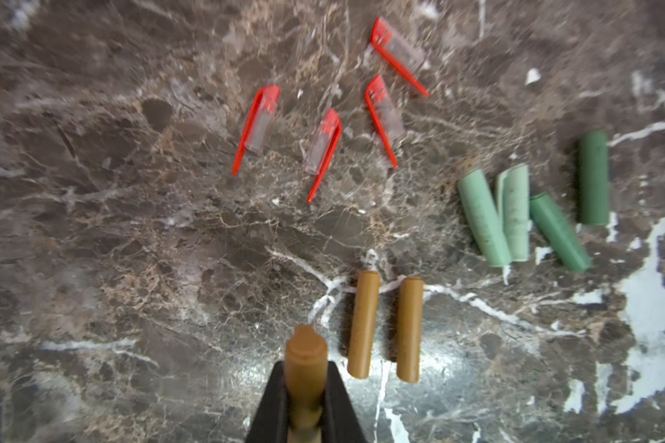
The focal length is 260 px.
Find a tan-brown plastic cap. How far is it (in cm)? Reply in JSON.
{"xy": [368, 284], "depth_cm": 14.6}
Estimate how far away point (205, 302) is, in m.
0.15
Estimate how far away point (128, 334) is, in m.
0.15
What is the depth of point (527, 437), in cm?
18.1
